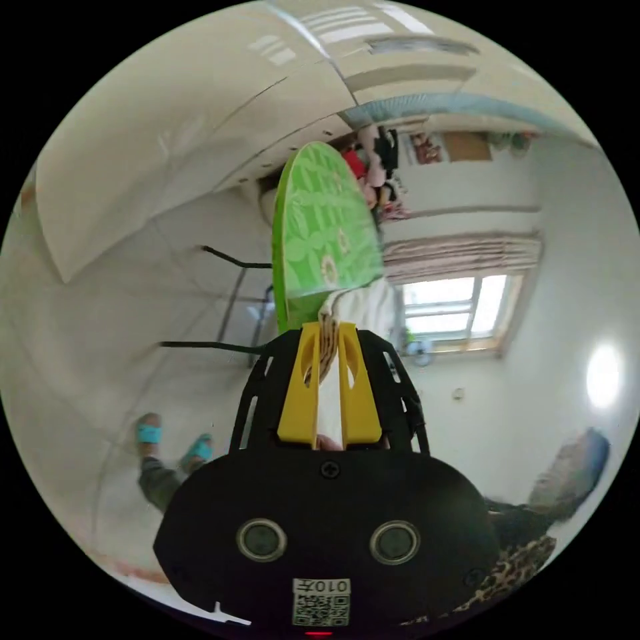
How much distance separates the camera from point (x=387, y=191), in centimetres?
149.7 centimetres, roughly.

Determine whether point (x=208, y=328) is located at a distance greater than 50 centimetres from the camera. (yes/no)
Yes

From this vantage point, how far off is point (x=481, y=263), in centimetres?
179.5 centimetres.

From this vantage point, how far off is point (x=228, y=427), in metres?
Close to 1.039 metres.

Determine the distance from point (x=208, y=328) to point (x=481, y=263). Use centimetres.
It's about 294.8 centimetres.

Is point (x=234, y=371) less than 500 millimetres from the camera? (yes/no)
No

